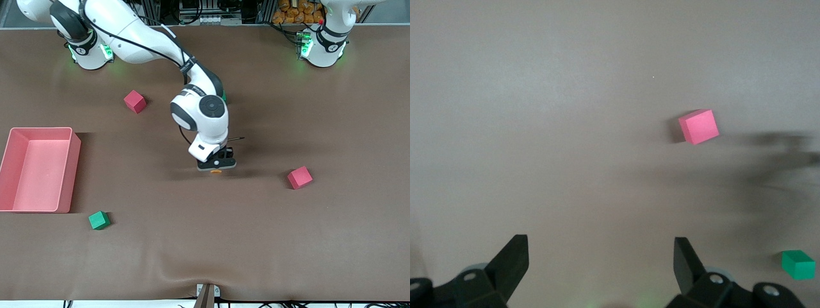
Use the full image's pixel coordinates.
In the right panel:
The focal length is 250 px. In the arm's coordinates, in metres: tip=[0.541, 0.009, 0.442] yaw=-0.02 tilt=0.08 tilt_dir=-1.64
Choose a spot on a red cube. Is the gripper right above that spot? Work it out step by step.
Red cube: at (699, 125)
Where the gripper would land: (613, 152)
Gap right in the image ≈ 0.187 m
Gap up in the image ≈ 0.063 m
Image right, in the arm's axes = (cos(yaw), sin(yaw)) = (cos(-0.02), sin(-0.02)) = (1.000, -0.020)
Image up, in the arm's axes = (-sin(yaw), cos(yaw)) = (0.020, 1.000)
Move = gap right × image right + gap up × image up = 0.187 × (1.000, -0.020) + 0.063 × (0.020, 1.000) = (0.188, 0.059) m
Goal = tip + move = (0.541, 0.009) + (0.188, 0.059) = (0.729, 0.068) m
Distance to move = √(0.188² + 0.059²) = 0.197 m
Lined up (within 0.02 m)? 0.197 ≥ 0.02, so no
